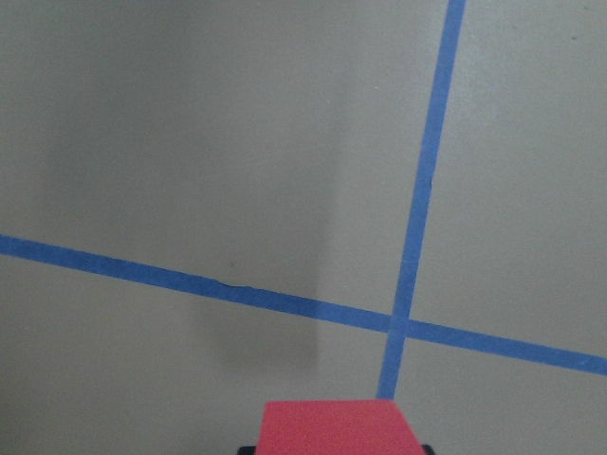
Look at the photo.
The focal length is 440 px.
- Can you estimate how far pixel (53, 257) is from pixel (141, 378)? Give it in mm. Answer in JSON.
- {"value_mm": 81}
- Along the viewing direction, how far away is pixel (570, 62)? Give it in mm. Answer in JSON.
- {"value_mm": 258}
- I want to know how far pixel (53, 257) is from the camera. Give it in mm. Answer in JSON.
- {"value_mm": 236}
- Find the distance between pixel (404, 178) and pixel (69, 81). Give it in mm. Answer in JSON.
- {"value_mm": 193}
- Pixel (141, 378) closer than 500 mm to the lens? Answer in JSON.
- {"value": true}
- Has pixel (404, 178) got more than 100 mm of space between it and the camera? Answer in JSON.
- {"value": true}
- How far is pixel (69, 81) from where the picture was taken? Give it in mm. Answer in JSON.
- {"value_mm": 241}
